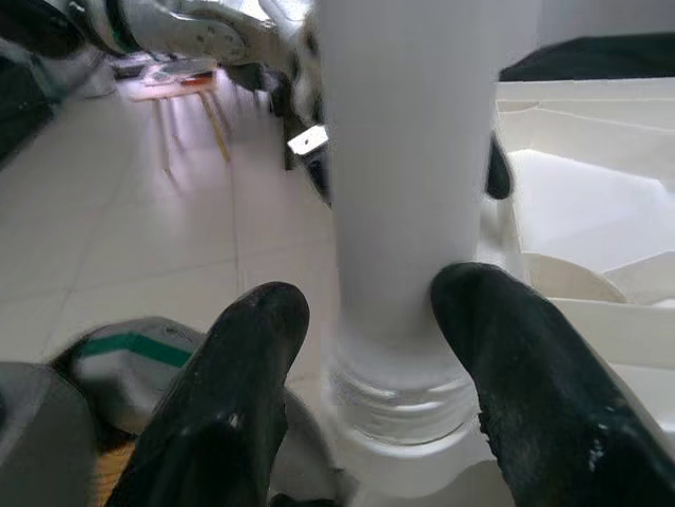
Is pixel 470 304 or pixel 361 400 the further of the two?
pixel 361 400

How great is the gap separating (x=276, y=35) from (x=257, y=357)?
224 millimetres

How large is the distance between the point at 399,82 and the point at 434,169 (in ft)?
0.061

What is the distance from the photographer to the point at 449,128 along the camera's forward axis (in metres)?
0.084

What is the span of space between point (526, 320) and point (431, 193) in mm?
33

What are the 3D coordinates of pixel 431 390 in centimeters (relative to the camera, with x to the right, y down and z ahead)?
(2.5, 3.8, 11.2)

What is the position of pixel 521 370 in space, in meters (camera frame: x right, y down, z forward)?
(0.028, 0.019, 0.065)

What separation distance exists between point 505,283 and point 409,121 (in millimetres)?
36

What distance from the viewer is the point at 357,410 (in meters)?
0.124

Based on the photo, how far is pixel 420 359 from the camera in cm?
11.0

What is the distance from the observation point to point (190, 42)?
0.966 ft

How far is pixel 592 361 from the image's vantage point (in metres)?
0.061

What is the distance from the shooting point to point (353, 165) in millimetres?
91

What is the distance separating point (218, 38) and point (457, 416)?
0.265 metres

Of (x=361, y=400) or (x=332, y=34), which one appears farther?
(x=361, y=400)

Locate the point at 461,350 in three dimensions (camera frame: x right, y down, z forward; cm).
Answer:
(2.6, 2.1, 8.9)

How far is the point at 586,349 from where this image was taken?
0.207 ft

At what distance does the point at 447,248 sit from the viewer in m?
0.097

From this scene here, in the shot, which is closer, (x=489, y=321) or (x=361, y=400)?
(x=489, y=321)

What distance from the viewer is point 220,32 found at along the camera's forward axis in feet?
0.893
